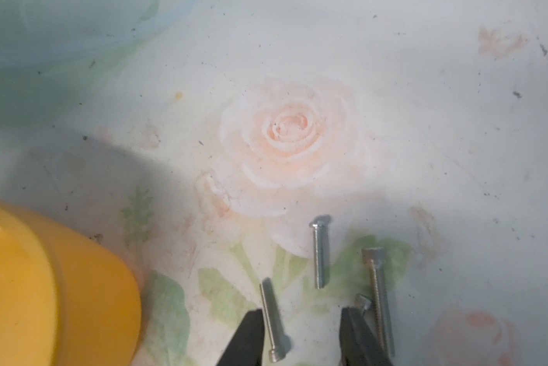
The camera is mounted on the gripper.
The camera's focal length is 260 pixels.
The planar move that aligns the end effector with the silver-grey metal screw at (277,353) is zero inches left and two inches down.
